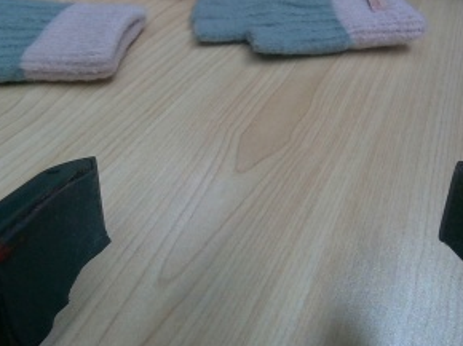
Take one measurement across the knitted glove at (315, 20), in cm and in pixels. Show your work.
Actual size ~ 16.0 cm
Endpoints: (192, 18), (423, 22)
Apparent size = sqrt((423 - 192)**2 + (22 - 18)**2) = 231 px
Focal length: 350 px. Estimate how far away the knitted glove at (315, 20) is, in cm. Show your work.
Distance = focal length * actual size / apparent size = 350 * 16.0 / 231 = 24.2 cm
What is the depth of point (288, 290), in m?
0.122
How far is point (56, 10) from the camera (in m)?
0.238
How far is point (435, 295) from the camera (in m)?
0.122
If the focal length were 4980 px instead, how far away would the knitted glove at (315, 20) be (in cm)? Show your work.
Distance = focal length * actual size / apparent size = 4980 * 16.0 / 231 = 344.9 cm
